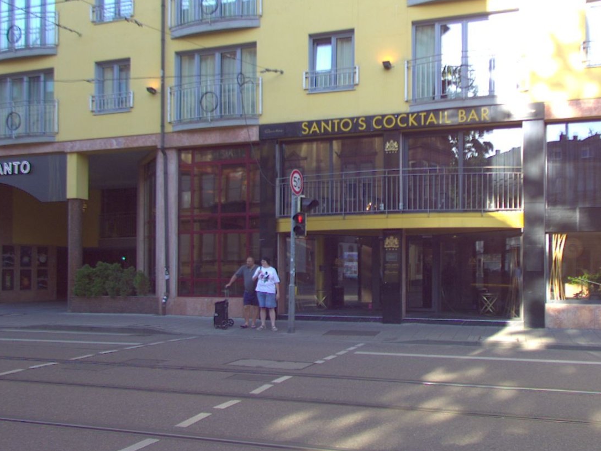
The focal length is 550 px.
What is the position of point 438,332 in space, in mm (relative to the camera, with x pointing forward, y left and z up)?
(12050, -3114, -2340)

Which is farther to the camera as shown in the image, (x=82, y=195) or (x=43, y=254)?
(x=43, y=254)

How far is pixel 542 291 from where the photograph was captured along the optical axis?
1262 cm

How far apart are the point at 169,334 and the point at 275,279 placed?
9.26 ft

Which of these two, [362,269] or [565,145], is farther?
[362,269]

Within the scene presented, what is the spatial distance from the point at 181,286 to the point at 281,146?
5.04 meters

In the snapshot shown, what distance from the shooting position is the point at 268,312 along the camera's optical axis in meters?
13.4

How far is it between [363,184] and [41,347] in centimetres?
844

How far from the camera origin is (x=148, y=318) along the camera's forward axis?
52.3ft

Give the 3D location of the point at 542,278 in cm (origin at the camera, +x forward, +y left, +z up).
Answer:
(1259, -575, -122)

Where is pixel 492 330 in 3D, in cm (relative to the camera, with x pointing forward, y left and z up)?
(1235, -446, -236)

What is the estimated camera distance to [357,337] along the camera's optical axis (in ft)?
40.0

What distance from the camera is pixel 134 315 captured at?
1667 cm

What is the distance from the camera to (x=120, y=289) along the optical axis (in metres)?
17.2

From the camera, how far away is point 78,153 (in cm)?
1832

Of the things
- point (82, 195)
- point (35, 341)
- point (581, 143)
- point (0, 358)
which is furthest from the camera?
point (82, 195)

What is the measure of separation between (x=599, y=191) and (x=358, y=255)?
40.6 feet

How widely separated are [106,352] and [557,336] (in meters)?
8.97

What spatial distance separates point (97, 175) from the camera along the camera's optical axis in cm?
2296

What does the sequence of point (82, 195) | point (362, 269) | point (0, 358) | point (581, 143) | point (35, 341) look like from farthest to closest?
point (362, 269) → point (82, 195) → point (581, 143) → point (35, 341) → point (0, 358)

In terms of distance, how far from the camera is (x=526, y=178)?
507 inches

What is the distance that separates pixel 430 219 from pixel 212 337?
582cm
